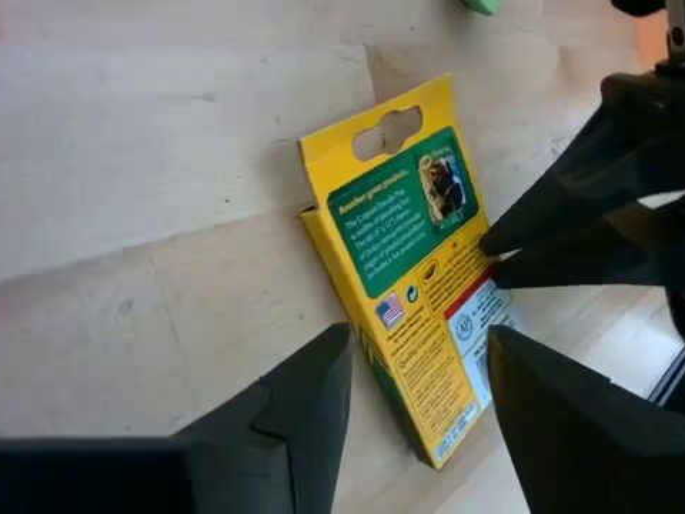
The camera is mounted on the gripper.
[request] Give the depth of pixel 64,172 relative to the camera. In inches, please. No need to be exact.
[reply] 4 in
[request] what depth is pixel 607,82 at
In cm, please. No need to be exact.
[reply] 16 cm
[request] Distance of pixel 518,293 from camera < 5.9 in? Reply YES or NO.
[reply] NO
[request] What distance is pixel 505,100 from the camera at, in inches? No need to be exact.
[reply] 8 in
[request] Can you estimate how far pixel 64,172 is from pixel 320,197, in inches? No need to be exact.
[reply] 2 in
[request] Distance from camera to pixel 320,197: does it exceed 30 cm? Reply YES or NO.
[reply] NO
